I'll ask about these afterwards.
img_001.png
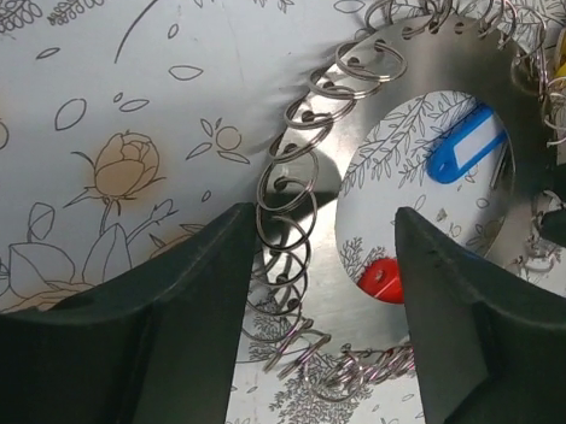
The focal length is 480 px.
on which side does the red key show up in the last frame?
right

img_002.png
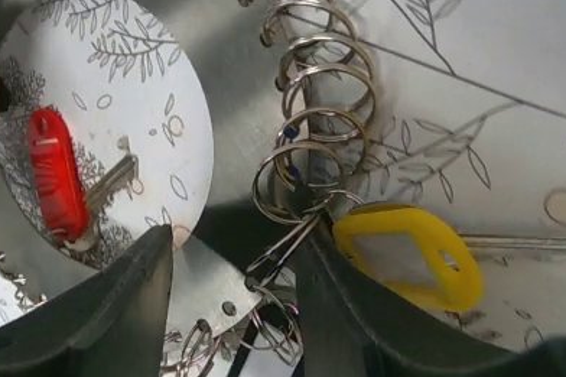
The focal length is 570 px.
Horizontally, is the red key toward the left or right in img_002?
left

